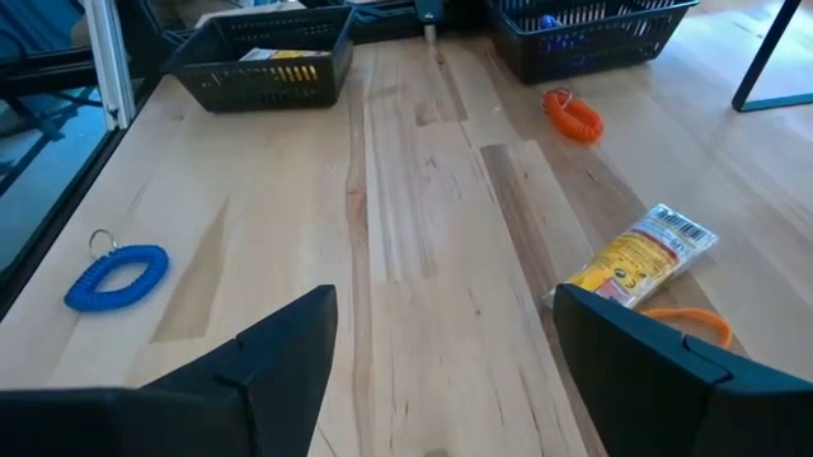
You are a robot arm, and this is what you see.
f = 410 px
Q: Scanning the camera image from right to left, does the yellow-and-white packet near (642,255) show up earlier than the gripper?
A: Yes.
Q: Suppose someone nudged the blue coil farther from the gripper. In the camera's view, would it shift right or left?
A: Left.
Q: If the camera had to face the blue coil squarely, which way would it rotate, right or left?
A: Left.
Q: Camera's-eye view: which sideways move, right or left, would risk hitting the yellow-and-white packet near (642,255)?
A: Right.
